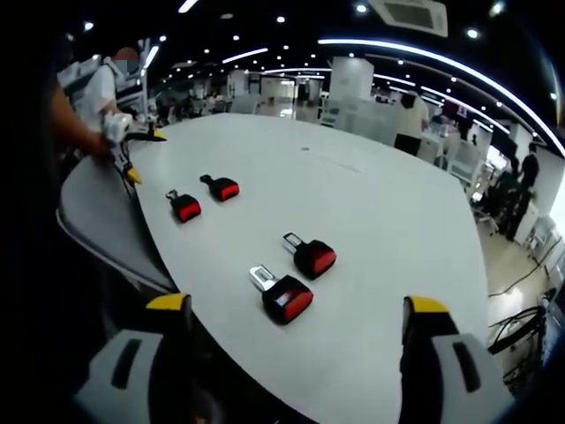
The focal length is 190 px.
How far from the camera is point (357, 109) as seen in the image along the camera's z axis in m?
1.118

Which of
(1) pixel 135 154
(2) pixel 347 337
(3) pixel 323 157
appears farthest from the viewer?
(1) pixel 135 154

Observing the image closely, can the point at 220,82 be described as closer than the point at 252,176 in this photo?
No

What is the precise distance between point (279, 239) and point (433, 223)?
0.390 m

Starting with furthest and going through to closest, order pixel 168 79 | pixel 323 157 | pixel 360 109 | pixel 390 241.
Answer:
pixel 168 79 → pixel 360 109 → pixel 323 157 → pixel 390 241

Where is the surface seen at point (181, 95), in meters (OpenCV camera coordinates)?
(-3.495, -3.890, 4.361)

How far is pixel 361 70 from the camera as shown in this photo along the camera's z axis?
368.7 centimetres

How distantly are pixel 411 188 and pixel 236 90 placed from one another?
21.780ft

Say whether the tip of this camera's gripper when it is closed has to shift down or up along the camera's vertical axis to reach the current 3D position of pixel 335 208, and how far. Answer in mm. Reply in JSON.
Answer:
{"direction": "up", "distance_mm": 78}

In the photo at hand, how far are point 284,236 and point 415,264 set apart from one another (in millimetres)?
243

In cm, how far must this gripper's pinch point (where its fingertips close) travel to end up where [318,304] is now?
11.3

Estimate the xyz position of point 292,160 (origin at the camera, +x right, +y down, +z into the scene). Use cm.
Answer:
(1.2, -18.5, 60.4)

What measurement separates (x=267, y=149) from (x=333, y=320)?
0.631m

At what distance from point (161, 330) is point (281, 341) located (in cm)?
15.6

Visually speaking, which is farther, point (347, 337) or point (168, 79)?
point (168, 79)

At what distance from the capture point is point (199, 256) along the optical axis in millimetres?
267

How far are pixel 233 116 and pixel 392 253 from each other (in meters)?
1.732

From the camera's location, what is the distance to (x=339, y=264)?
27.4cm

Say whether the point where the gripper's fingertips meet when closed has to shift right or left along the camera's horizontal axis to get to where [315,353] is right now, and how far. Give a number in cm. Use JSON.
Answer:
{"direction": "right", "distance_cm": 2.6}

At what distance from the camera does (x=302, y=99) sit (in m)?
5.081

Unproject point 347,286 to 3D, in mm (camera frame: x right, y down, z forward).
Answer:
(82, 100, 242)

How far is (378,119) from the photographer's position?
103.6cm

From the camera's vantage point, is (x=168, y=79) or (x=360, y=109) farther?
(x=168, y=79)

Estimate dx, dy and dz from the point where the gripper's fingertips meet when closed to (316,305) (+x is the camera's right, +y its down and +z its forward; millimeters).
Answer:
(31, 53, 93)

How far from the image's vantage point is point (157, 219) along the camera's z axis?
32.7 cm

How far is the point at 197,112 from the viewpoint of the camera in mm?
4680

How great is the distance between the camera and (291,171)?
52.7cm
